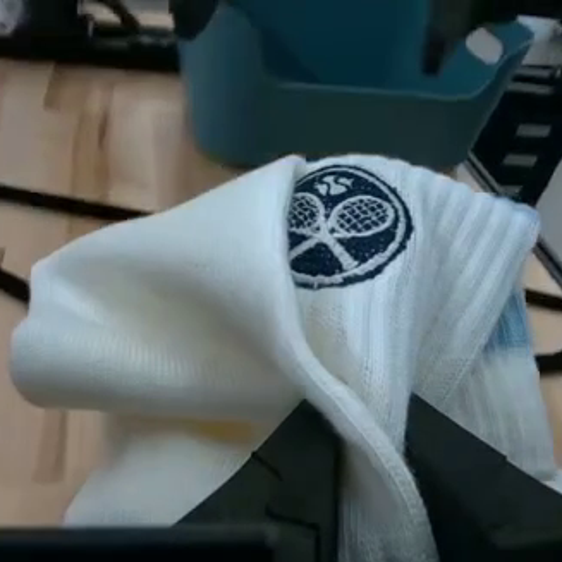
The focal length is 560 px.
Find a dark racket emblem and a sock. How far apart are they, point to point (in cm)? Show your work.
Dark racket emblem: at (349, 222), depth ~ 10.6 cm
Sock: at (315, 286), depth ~ 9.8 cm
Offset in the image plane ~ 1.4 cm
Depth offset = 10.6 - 9.8 = 0.8 cm
Distance = sqrt(offset in the image plane**2 + depth offset**2) = sqrt(1.4**2 + 0.8**2) = 1.6 cm
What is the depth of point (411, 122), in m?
0.429
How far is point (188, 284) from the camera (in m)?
0.106
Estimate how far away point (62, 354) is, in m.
0.116
